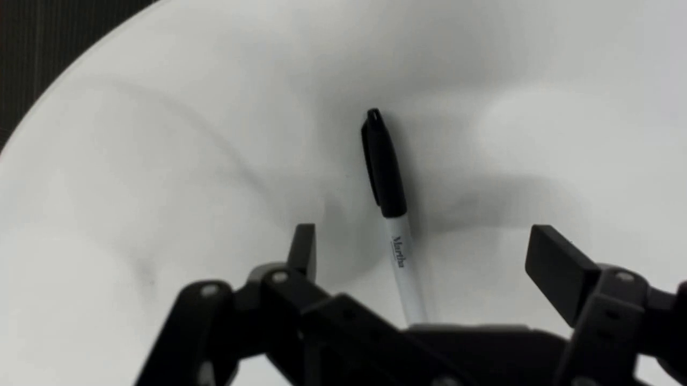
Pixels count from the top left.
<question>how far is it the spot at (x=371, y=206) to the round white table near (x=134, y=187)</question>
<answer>Estimated: 13.4 cm.</answer>
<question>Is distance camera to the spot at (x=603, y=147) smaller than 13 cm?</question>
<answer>No.</answer>
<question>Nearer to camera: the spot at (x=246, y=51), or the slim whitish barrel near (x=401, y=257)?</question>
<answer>Should be the spot at (x=246, y=51).</answer>
